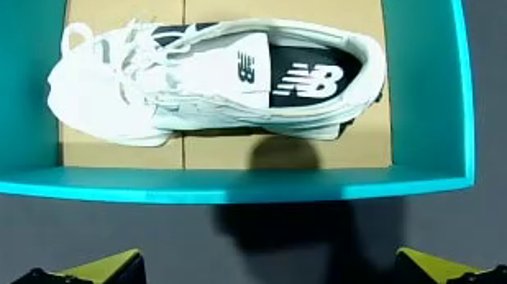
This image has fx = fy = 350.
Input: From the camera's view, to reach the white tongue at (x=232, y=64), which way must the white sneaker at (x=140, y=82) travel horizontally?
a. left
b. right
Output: b
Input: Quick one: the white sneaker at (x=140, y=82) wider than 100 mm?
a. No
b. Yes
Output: a
